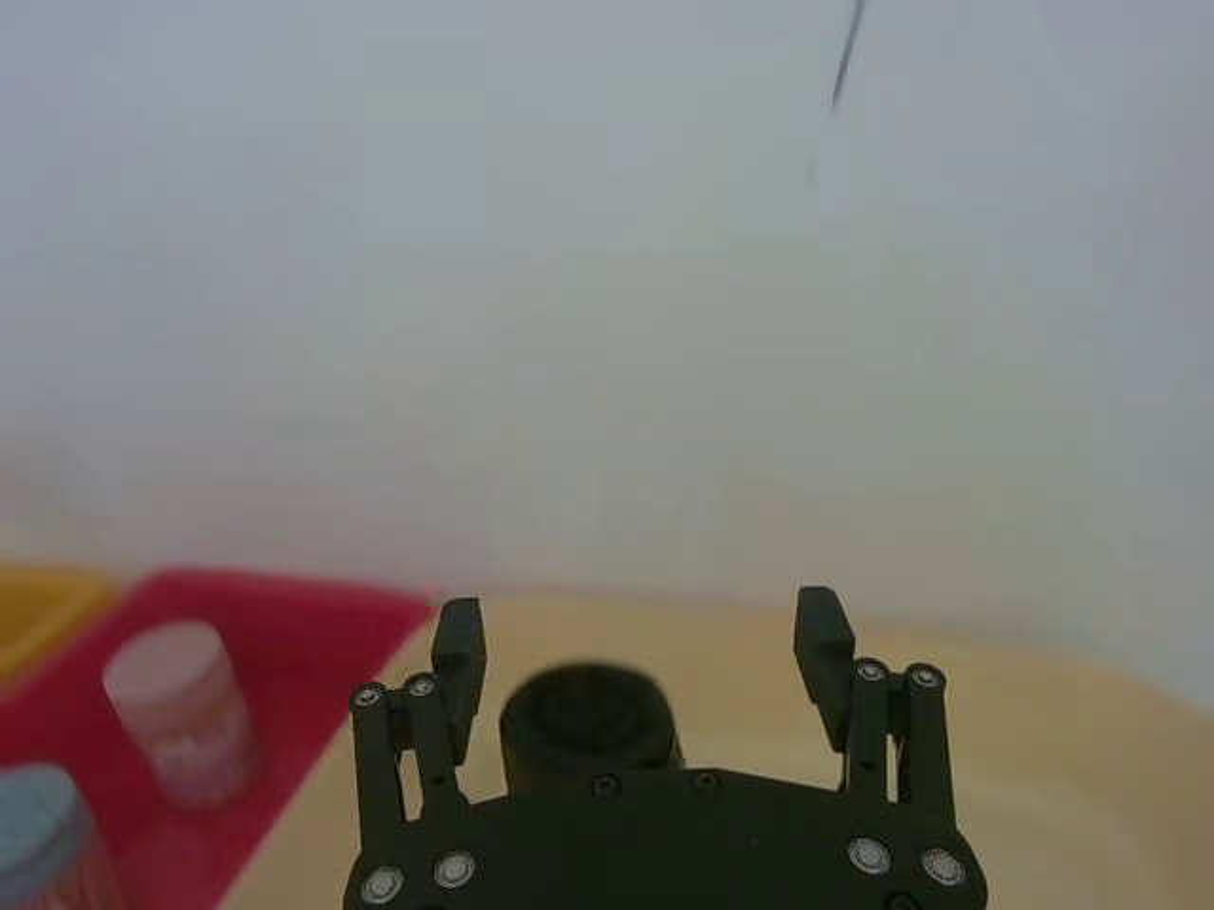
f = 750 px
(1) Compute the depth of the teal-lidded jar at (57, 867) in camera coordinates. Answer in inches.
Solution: 10.6 inches
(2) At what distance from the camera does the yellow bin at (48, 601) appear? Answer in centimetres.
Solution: 42.2 centimetres
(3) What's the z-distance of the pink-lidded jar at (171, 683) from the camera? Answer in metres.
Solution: 0.332 metres
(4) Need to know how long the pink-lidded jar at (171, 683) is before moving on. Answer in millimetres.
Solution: 93 millimetres
